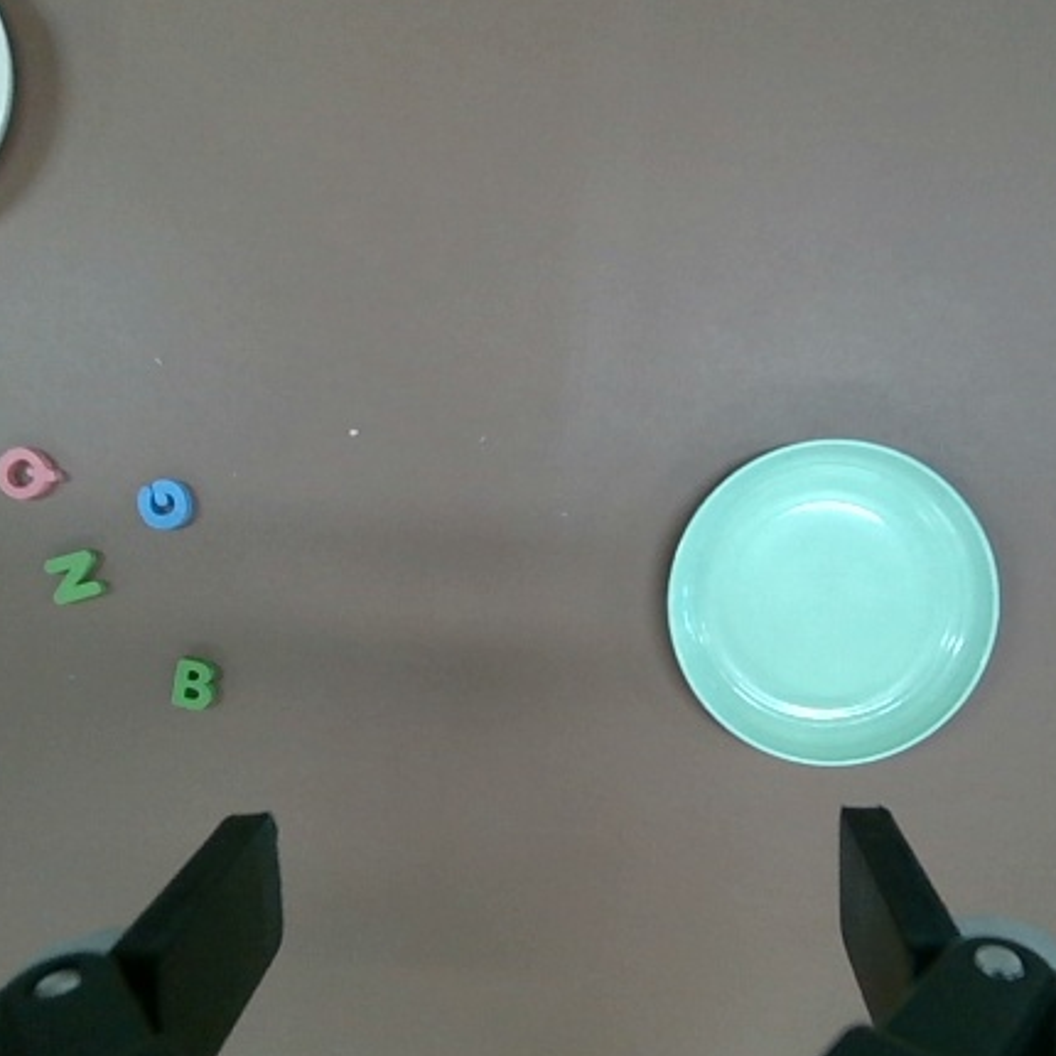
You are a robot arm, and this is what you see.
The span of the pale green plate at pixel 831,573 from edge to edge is 198 mm.
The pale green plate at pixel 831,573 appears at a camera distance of 586 mm.
